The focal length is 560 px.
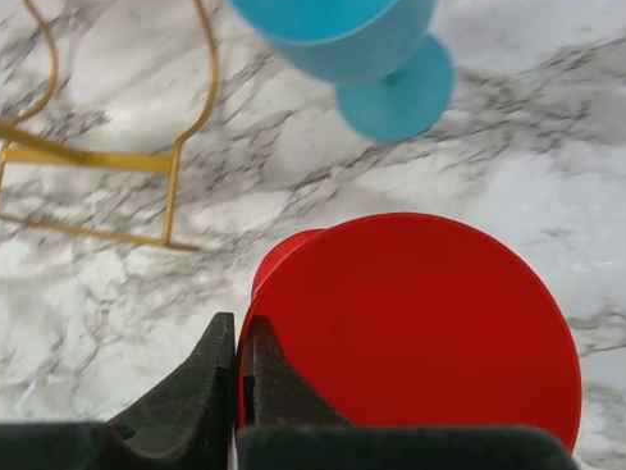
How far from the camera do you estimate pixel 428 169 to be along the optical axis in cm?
35.1

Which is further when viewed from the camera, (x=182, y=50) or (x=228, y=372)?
(x=182, y=50)

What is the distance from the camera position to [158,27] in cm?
41.9

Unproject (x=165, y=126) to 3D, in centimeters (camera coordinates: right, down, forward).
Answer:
(-11.0, -8.1, 41.0)

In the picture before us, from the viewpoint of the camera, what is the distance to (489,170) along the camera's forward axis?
0.340 m

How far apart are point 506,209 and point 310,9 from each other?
160mm

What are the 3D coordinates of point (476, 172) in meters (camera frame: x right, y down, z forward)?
(0.097, -0.037, 0.342)

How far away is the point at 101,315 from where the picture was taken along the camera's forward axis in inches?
16.24

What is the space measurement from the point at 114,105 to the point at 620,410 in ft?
1.290

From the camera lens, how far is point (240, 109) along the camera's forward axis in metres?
0.392

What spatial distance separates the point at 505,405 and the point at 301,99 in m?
0.275

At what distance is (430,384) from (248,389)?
0.235 ft

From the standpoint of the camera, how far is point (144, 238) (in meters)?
0.405

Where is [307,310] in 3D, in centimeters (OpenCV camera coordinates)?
(-0.2, 2.0, 14.9)

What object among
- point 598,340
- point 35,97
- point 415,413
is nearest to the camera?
point 415,413

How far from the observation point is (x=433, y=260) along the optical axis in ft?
0.489

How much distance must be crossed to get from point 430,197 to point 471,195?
2.4 centimetres

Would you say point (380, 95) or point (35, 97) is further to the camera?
point (35, 97)

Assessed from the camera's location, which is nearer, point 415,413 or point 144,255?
point 415,413

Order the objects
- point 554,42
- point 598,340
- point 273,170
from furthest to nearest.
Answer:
point 273,170
point 554,42
point 598,340

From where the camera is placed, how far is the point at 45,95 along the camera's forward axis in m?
0.440

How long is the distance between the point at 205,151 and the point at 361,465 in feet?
1.249

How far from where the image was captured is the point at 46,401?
0.421 meters
